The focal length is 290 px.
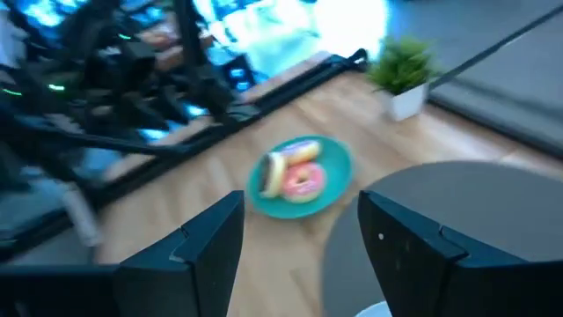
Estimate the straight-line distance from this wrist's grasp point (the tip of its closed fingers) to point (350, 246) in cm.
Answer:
34.2

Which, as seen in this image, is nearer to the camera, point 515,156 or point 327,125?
point 515,156

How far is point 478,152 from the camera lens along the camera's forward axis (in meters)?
0.466

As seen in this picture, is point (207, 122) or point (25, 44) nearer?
point (25, 44)

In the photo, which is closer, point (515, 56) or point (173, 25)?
point (173, 25)

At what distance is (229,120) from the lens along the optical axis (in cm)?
72.0

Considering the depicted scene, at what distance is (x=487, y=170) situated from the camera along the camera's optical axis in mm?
438

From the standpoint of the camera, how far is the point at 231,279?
88mm

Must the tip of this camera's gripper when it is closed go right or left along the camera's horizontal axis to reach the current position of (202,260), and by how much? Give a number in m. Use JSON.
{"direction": "left", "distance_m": 0.027}

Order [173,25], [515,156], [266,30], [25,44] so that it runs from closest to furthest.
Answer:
[25,44] < [515,156] < [173,25] < [266,30]

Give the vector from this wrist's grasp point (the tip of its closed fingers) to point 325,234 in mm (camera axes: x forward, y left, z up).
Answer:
(338, -61, -100)

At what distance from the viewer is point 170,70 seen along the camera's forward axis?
0.493 metres

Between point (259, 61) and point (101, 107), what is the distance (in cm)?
266.4

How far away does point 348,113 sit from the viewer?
64.8cm

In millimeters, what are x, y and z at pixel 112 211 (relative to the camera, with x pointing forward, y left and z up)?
(666, 392, -124)

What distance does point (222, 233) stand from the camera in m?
0.075

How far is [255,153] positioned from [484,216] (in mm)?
434

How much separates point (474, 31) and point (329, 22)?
1371 mm

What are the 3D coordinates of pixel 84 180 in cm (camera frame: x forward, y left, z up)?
(65.9, 45.2, -5.2)

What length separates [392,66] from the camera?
0.506 meters

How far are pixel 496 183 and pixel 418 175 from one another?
10.6 cm

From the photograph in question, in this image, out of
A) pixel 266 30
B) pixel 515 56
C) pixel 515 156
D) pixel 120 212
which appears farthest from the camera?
pixel 266 30

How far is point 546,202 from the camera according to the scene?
37.7 cm

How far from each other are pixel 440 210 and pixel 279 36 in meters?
3.164

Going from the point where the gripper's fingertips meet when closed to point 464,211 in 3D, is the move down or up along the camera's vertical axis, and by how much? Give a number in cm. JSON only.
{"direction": "down", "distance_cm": 5.7}

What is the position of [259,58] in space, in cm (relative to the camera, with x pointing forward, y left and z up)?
(293.6, 20.5, 102.3)

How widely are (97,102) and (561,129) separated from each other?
6.210 feet
